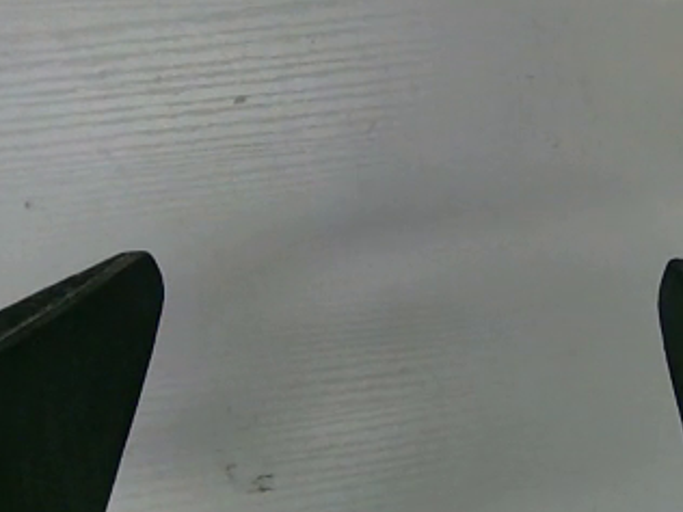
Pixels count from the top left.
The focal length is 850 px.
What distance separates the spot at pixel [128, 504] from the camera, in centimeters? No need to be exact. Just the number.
29
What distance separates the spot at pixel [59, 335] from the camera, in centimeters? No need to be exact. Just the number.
12
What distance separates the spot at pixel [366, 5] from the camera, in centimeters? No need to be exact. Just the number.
29
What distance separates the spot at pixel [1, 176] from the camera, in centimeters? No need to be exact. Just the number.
28
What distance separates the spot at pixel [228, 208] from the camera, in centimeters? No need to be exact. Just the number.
29
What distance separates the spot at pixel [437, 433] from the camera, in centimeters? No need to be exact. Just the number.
30
